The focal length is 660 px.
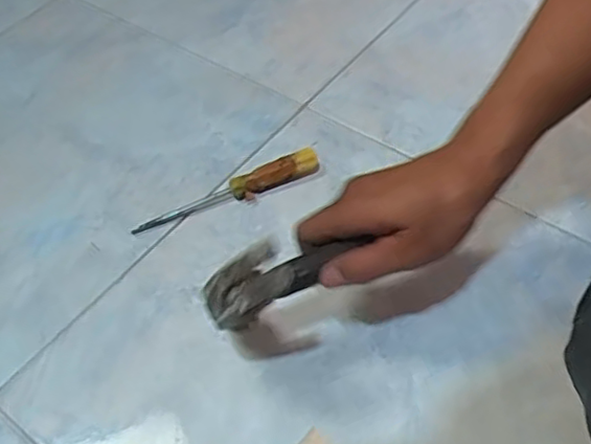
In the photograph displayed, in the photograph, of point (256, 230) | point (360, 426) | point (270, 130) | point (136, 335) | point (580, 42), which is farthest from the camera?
point (270, 130)

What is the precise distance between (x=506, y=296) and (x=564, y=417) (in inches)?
4.00

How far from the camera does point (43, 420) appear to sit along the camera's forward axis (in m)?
0.493

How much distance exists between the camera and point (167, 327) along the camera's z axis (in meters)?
0.534

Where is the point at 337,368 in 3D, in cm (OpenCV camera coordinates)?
(3.2, 11.0, 50.0)

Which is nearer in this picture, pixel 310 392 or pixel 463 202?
pixel 463 202

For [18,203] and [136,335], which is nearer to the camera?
[136,335]

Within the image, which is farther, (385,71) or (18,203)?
(385,71)

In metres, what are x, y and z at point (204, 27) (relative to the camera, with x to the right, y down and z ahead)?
(-0.107, -0.227, 0.774)

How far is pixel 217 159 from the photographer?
64.0 cm

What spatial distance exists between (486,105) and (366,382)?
0.709ft

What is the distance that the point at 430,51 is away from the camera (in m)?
0.731

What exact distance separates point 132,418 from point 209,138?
0.288 metres

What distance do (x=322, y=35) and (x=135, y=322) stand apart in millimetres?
395

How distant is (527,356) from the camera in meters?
0.492

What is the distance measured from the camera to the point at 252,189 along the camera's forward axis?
1.986ft

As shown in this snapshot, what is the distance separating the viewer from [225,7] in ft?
2.600

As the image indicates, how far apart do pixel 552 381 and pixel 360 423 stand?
14.2 centimetres

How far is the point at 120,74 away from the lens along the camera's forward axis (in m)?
0.734

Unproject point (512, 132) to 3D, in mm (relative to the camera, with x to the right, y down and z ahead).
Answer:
(137, -56, 419)

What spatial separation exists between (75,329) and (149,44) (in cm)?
36.8

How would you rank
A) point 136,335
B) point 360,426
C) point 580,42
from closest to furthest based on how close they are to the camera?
point 580,42 < point 360,426 < point 136,335

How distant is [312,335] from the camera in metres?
0.518
